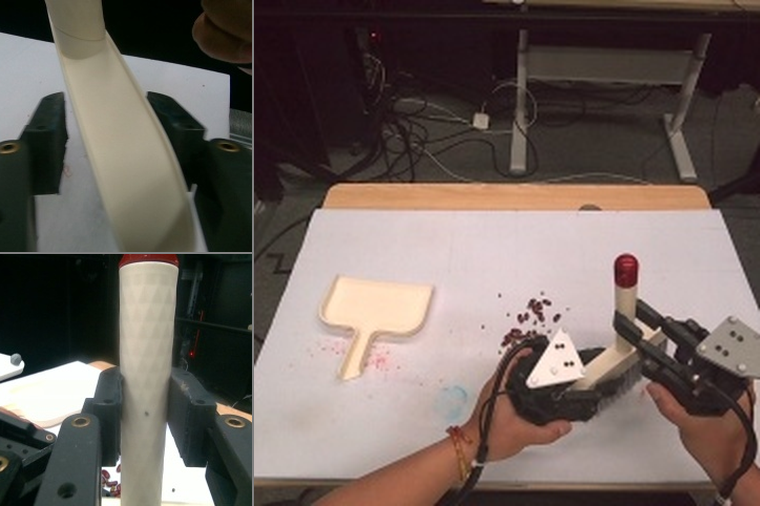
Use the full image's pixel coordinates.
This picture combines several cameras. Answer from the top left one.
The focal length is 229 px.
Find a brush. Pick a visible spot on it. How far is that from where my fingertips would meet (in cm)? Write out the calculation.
Where the fingertips would meet: pixel (103, 116), depth ~ 10.8 cm
Brush: pixel (123, 152), depth ~ 8.4 cm
Ahead = object depth - fingertip depth = 8.4 - 10.8 = -2.4 cm
Right of the fingertips ~ 0.6 cm
Down from the fingertips ~ 1.4 cm
Straight-line distance = sqrt(ahead**2 + right**2 + down**2) = sqrt((-2.4)**2 + 0.6**2 + 1.4**2) = 2.8 cm
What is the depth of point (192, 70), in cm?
37.4
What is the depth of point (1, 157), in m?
0.073
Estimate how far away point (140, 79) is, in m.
0.354
